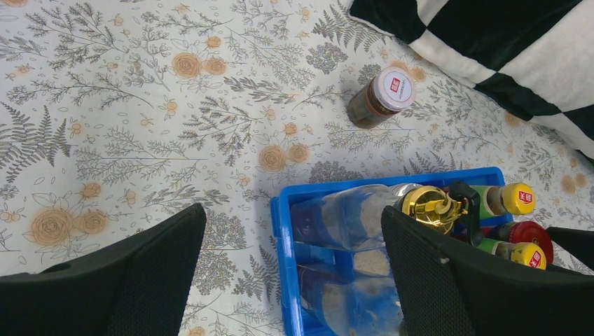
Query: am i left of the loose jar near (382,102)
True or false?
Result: True
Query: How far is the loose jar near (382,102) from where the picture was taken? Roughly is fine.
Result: I'd say 41 cm.
